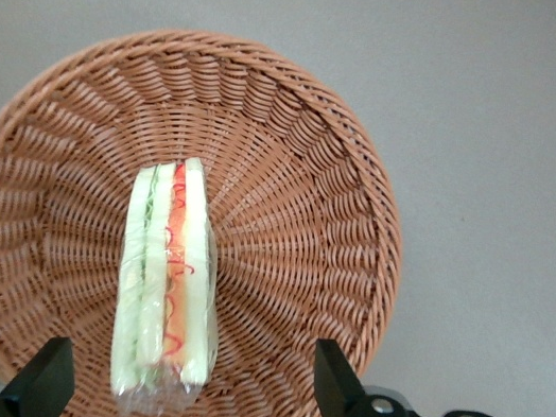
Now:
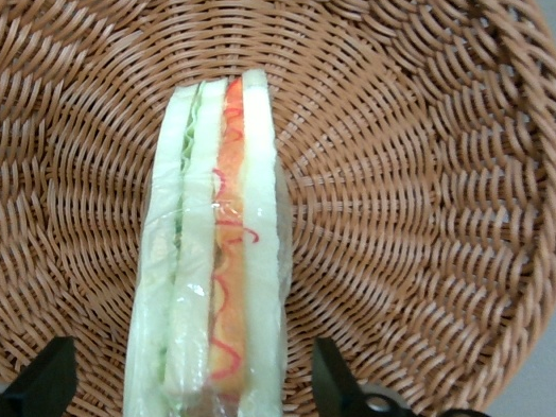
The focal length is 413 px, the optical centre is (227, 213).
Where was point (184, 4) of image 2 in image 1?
[145, 110]
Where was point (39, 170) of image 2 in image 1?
[38, 226]
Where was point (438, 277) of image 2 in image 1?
[328, 295]
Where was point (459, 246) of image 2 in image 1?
[339, 273]
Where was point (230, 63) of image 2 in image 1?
[178, 151]
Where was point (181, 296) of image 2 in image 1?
[146, 307]
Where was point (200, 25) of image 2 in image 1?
[156, 125]
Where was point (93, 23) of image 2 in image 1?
[82, 124]
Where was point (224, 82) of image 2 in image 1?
[173, 165]
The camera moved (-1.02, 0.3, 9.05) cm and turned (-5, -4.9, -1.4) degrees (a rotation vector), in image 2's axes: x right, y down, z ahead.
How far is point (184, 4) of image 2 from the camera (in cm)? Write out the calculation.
Match in image 1: (145, 110)
Lens distortion: small
With the camera's turn undone = (145, 110) rotated by (5, 4.9, 1.4) degrees = (183, 71)
Parallax in y = 71 - 4 = 67 px
Pixels from centre = 71 - 213 = -142 px
Depth = (focal length * move down - pixels from centre * move ahead) / parallax = (413 * 0.3 - (-142) * 9.05) / 67 = (123.9 - (-1285.1)) / 67 = 1409 / 67 = 21.0 cm
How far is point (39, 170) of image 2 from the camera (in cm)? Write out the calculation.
Match in image 1: (38, 226)
Lens distortion: small
With the camera's turn undone = (38, 226) rotated by (5, 4.9, 1.4) degrees = (79, 186)
Parallax in x = 79 - 39 = 40 px
Pixels from centre = 79 - 227 = -148 px
Depth = (focal length * move right - pixels from centre * move ahead) / parallax = (413 * (-1.02) - (-148) * 9.05) / 40 = (-421.26 - (-1339.4)) / 40 = 918.14 / 40 = 23.0 cm
